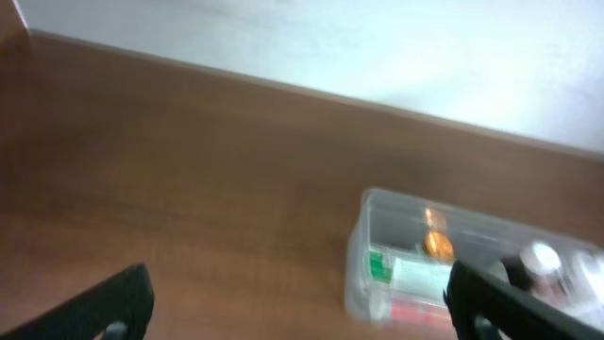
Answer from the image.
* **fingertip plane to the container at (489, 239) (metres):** 0.242
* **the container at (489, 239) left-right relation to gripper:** right
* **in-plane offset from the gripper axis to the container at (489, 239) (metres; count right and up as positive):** (0.238, -0.179)
